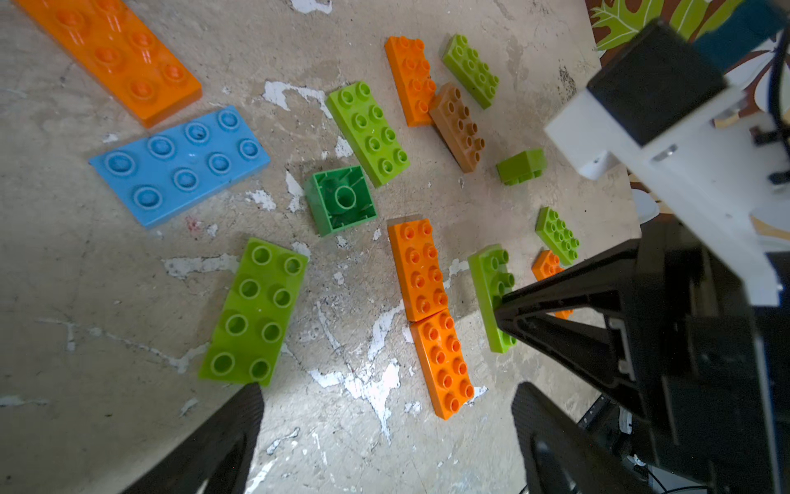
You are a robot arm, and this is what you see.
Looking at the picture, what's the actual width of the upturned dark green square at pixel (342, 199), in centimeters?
3.7
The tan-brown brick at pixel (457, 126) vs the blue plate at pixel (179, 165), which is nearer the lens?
blue plate
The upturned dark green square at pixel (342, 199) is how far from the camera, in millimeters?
165
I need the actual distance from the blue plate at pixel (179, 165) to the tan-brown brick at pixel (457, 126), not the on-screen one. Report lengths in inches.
7.2
